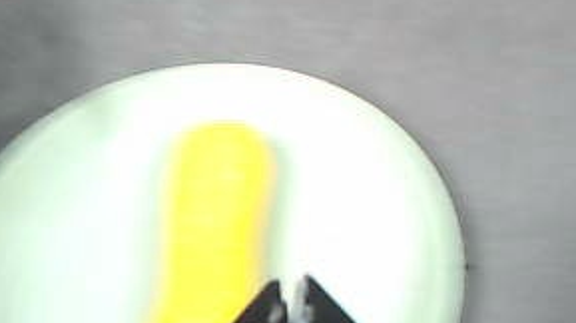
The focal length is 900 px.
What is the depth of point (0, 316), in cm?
35.8
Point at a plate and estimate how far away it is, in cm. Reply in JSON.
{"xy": [40, 292], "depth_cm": 36.7}
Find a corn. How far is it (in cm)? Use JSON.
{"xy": [208, 240], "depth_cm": 33.6}
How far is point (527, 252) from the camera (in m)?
0.365
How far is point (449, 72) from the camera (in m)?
0.426
